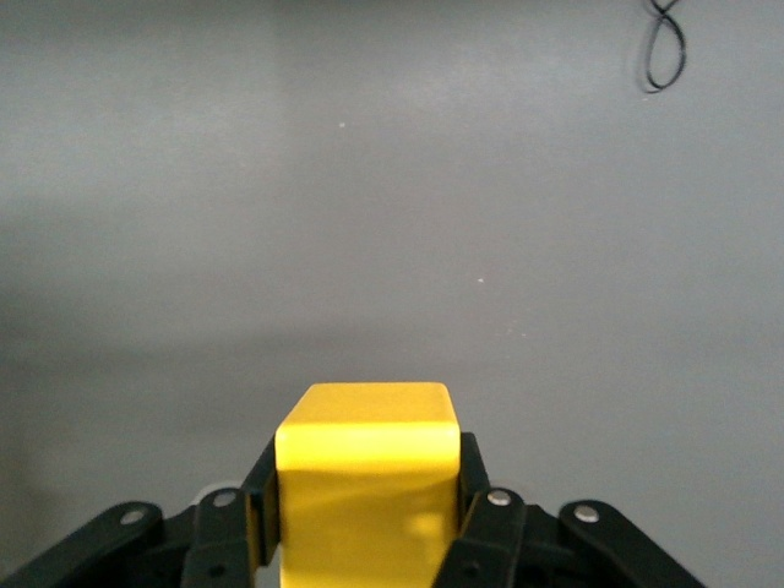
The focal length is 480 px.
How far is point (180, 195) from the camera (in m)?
0.54
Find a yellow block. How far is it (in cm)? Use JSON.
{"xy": [365, 452], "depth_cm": 12.2}
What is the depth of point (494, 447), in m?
0.60
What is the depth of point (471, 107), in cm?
50.5
